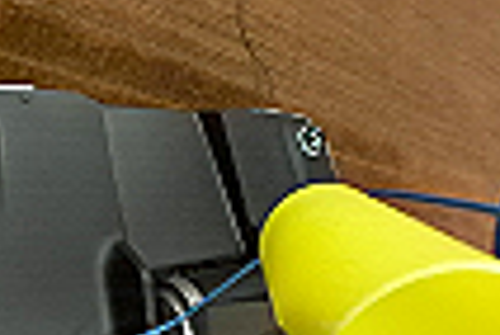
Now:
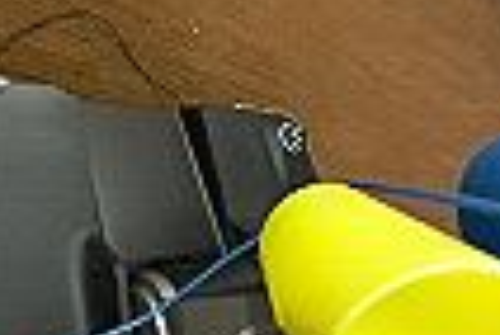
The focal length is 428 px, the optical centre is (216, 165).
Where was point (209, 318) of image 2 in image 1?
[236, 325]
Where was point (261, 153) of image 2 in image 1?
[280, 155]
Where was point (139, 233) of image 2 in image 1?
[161, 237]
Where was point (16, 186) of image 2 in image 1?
[44, 193]
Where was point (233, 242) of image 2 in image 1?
[254, 245]
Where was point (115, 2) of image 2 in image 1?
[132, 4]
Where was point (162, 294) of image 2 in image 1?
[187, 299]
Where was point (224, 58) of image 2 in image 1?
[240, 59]
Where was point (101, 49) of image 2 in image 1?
[119, 51]
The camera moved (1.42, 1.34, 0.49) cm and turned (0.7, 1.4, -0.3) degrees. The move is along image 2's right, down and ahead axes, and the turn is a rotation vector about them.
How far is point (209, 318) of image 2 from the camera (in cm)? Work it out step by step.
Match in image 1: (236, 325)
Lens distortion: small
Without the rotation = (236, 325) rotated by (-0.7, -1.4, 0.3) degrees = (225, 331)
Parallax in x = 225 − 209 = 16 px
Pixels from centre = 225 − 216 = 9 px
Depth = (focal length × move right − pixels from centre × move ahead) ÷ parallax = (428 × 1.42 − 9 × 0.49) ÷ 16 = (607.76 − 4.41) ÷ 16 = 603.35 ÷ 16 = 37.7 cm
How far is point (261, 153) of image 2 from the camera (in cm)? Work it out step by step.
Match in image 1: (280, 155)
Lens distortion: small
Without the rotation = (280, 155) rotated by (-0.7, -1.4, 0.3) degrees = (269, 161)
Parallax in x = 269 − 261 = 8 px, too small to triangulate
Depth by eye ≈ 69.9 cm
